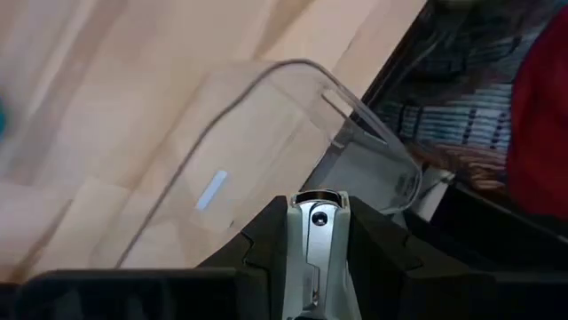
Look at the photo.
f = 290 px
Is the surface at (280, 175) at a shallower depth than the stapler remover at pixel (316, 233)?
No

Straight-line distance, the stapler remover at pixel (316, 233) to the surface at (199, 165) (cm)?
Approx. 19.1 cm

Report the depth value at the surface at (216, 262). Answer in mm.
Approx. 60 mm

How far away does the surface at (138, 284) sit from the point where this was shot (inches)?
Approx. 1.4 in

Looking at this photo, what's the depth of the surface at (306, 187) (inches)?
Approx. 12.8 in

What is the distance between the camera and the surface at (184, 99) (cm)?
Approx. 22.7 cm

